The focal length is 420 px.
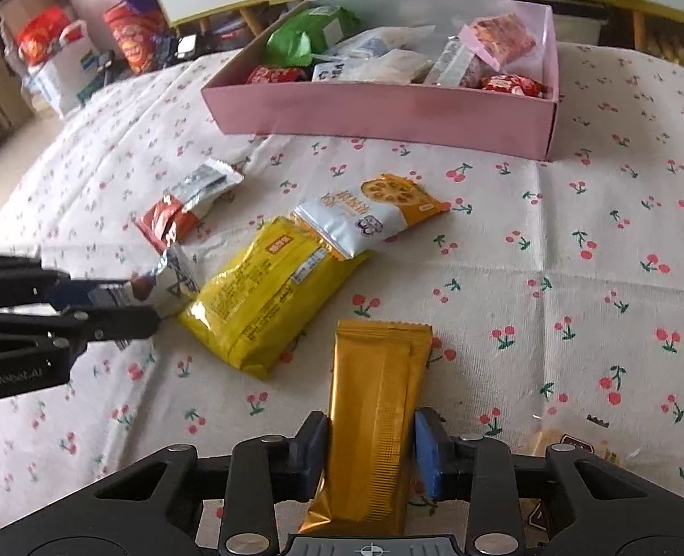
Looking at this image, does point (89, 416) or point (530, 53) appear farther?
point (530, 53)

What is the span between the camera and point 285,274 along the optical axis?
20.0 centimetres

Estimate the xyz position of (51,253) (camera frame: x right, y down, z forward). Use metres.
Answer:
(-0.252, -0.028, 0.304)

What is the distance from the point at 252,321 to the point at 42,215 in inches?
12.81

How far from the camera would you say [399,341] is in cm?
13.9

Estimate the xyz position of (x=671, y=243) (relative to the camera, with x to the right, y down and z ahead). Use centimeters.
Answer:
(17.9, -2.4, 18.1)

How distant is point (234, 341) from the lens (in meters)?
0.186

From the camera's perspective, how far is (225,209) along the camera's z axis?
26.9 centimetres

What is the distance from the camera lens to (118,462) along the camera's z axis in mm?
177

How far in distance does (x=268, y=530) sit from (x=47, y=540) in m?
0.038

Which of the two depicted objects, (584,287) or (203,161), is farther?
(203,161)

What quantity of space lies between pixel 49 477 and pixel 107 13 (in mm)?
1647

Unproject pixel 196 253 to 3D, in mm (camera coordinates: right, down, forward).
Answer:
(-88, -16, 248)

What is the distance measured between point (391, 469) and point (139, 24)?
5.394 ft

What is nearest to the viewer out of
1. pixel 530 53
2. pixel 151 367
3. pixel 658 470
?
pixel 658 470

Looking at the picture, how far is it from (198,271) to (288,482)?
174 millimetres

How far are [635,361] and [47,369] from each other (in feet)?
0.807

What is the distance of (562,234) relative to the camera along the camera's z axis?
20.2 cm

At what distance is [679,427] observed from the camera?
0.130m

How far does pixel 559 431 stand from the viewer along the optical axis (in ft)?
0.480

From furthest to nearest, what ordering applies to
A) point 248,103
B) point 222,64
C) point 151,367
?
point 222,64, point 248,103, point 151,367

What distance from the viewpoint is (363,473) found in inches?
4.66
